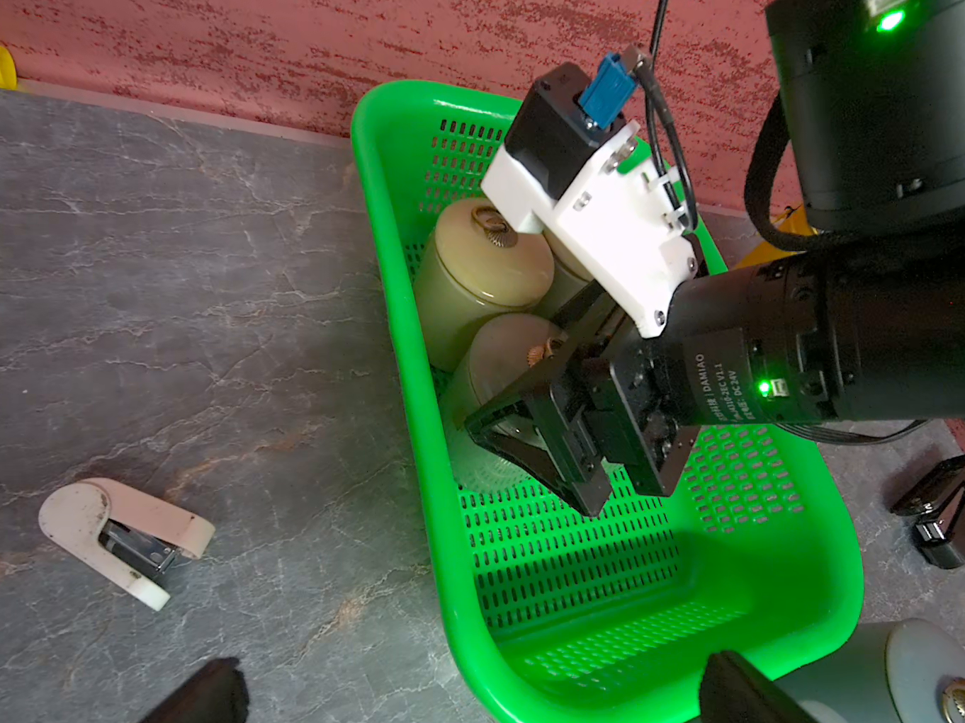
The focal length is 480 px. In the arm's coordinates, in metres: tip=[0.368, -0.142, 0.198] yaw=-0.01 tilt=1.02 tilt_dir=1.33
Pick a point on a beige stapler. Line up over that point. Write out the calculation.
Beige stapler: pixel (117, 527)
Where the gripper would land: (345, 687)
Gap right in the picture ≈ -0.118 m
Gap up in the picture ≈ 0.062 m
Picture right, in the arm's axes = (cos(yaw), sin(yaw)) = (cos(-0.01), sin(-0.01)) = (1.000, -0.010)
Picture up, in the arm's axes = (-sin(yaw), cos(yaw)) = (0.010, 1.000)
Move = gap right · picture right + gap up · picture up = -0.118 · (1.000, -0.010) + 0.062 · (0.010, 1.000) = (-0.117, 0.063) m
Target = tip + move = (0.368, -0.142) + (-0.117, 0.063) = (0.251, -0.079) m
Distance to move = √((-0.117)² + 0.063²) = 0.133 m
Lined up before moving (within 0.02 m)? 0.133 ≥ 0.02, so no
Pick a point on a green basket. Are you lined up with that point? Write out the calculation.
Green basket: pixel (589, 612)
Where the gripper would land: (345, 687)
Gap right in the picture ≈ 0.152 m
Gap up in the picture ≈ 0.042 m
Picture right, in the arm's axes = (cos(yaw), sin(yaw)) = (cos(-0.01), sin(-0.01)) = (1.000, -0.010)
Picture up, in the arm's axes = (-sin(yaw), cos(yaw)) = (0.010, 1.000)
Move = gap right · picture right + gap up · picture up = 0.152 · (1.000, -0.010) + 0.042 · (0.010, 1.000) = (0.152, 0.040) m
Target = tip + move = (0.368, -0.142) + (0.152, 0.040) = (0.520, -0.102) m
Distance to move = √(0.152² + 0.040²) = 0.157 m
Lined up (within 0.02 m)? 0.157 ≥ 0.02, so no
